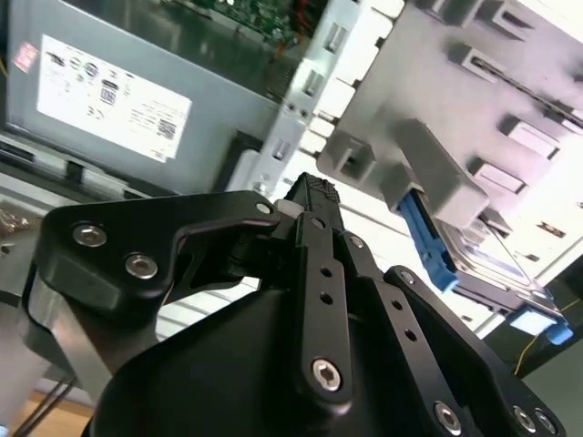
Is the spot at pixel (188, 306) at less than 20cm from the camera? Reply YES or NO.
NO

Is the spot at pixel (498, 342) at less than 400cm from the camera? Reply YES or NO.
YES

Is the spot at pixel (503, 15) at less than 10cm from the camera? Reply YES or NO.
NO

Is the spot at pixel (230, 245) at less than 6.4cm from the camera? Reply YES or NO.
NO

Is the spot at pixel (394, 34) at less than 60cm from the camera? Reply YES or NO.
YES

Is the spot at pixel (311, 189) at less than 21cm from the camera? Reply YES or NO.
YES

